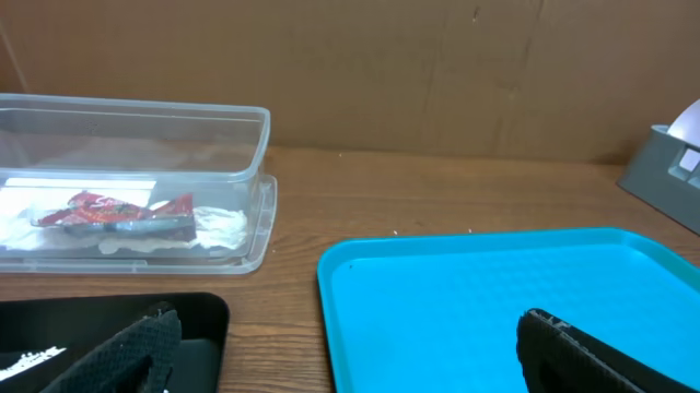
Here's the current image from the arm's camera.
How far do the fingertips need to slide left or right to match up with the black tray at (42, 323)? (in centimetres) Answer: left 21.5 centimetres
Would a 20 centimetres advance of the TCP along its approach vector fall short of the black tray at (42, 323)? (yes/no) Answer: no
